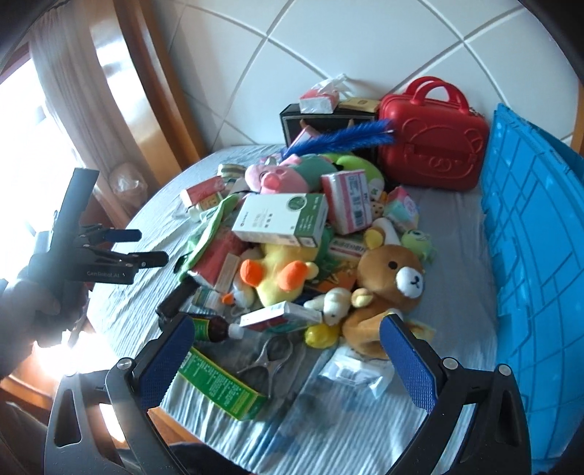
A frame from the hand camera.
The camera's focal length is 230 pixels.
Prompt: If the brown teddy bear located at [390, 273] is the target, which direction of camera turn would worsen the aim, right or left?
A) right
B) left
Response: B)

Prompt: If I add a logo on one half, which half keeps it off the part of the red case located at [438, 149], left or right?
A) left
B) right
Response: A)

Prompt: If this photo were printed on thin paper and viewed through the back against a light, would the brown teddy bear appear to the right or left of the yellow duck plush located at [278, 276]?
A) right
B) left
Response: B)

